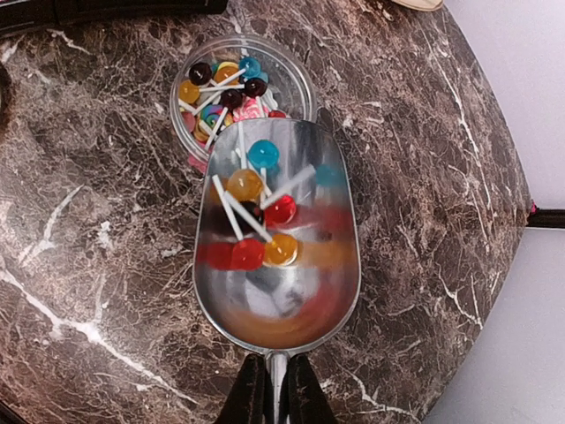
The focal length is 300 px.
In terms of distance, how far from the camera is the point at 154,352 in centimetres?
19.2

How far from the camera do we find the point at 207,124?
0.178 metres

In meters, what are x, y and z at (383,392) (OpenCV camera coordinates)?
(0.124, 0.204, 0.286)

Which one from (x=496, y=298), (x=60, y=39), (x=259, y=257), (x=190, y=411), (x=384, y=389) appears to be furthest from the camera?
(x=496, y=298)

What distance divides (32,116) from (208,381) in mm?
235

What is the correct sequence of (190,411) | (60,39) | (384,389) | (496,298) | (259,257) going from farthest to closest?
(496,298) > (384,389) > (190,411) > (60,39) > (259,257)

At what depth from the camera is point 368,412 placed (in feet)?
0.913

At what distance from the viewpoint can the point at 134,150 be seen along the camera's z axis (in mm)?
187

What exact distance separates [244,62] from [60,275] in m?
0.187

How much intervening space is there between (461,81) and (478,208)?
0.593ft

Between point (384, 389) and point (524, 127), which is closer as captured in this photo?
point (384, 389)

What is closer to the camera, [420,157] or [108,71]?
[108,71]

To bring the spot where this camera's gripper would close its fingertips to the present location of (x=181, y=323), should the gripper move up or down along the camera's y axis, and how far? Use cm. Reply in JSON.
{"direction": "down", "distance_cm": 2.8}

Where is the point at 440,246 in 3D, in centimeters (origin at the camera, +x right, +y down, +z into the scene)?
(19.4, 4.0, 31.5)

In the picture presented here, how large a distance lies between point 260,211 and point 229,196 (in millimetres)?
16

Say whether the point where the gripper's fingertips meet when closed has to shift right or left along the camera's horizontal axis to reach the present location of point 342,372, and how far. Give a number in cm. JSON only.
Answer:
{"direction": "right", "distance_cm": 6.5}

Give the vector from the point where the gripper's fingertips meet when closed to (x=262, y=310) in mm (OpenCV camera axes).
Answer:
(-5, -16, 14)

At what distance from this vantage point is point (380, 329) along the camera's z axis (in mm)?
278

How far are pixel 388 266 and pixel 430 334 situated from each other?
128 millimetres

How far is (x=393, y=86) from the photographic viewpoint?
283 millimetres

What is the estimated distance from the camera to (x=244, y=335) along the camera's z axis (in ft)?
0.308

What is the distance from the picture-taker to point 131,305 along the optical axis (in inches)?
7.33

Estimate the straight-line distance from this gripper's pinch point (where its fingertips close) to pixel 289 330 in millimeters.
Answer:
14

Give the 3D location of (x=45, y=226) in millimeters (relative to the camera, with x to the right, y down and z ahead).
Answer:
(-152, 9, 162)

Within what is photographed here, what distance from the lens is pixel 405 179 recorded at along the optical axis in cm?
28.8

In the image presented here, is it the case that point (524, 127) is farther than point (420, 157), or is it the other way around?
point (524, 127)

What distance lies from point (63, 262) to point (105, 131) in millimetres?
93
